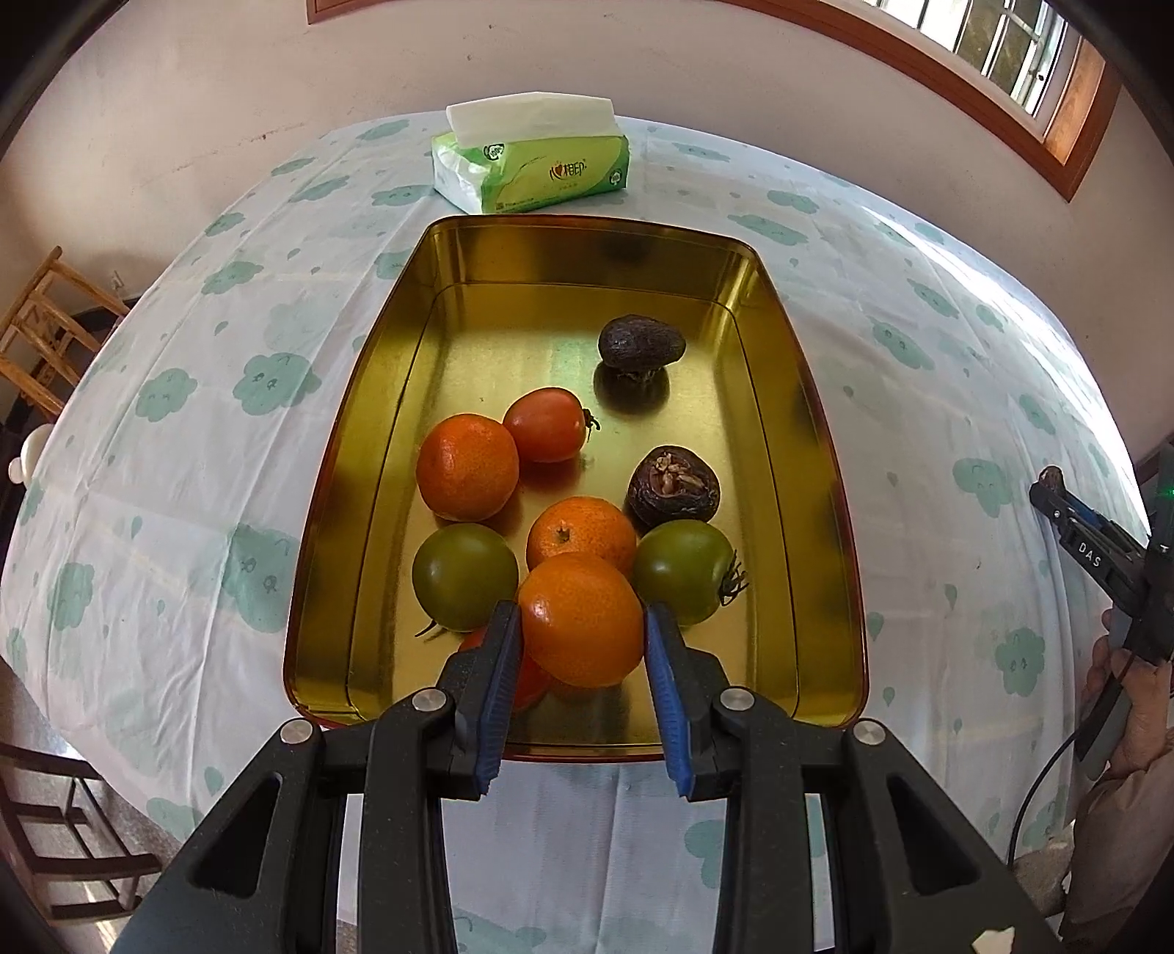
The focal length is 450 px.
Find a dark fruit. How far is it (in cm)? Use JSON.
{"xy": [674, 485], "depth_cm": 16.7}
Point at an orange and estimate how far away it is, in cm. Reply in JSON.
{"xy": [467, 465], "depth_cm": 15.1}
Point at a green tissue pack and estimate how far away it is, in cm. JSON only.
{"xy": [507, 153], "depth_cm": 23.9}
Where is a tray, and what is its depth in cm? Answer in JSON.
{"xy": [499, 306], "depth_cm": 23.2}
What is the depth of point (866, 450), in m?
0.212
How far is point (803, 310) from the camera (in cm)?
26.0
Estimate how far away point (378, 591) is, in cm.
16.1
